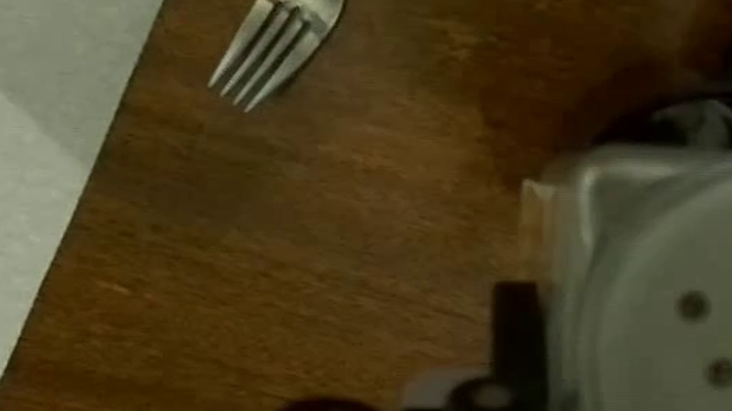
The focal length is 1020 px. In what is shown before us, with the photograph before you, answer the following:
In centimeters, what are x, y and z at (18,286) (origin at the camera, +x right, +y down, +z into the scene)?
(-11.9, 2.9, 36.9)

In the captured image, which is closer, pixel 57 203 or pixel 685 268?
pixel 685 268

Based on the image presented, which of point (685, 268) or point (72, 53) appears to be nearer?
point (685, 268)

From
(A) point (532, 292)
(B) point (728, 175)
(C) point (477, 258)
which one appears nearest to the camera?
(B) point (728, 175)

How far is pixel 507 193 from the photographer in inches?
13.36

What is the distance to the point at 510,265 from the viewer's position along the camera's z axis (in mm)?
343

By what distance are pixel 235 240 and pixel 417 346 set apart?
0.07 metres

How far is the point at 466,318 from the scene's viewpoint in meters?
0.35

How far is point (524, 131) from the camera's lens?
0.33 metres

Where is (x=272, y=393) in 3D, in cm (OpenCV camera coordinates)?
(-3.2, 6.7, 36.5)

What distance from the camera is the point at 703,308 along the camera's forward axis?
12.1 cm

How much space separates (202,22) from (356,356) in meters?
0.12

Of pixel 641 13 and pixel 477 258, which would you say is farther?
pixel 477 258

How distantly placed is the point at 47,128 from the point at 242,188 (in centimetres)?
6.7

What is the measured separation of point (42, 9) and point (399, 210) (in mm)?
133

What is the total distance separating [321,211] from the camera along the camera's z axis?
349 millimetres

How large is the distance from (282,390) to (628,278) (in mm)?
257

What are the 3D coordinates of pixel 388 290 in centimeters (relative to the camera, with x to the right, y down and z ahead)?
(0.8, 3.0, 35.2)

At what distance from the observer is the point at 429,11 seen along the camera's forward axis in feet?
1.09

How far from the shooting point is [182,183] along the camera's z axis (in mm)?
355

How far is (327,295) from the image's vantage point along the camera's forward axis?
355 mm

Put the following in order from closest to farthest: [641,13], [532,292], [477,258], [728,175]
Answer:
[728,175]
[532,292]
[641,13]
[477,258]

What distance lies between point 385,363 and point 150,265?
88 millimetres
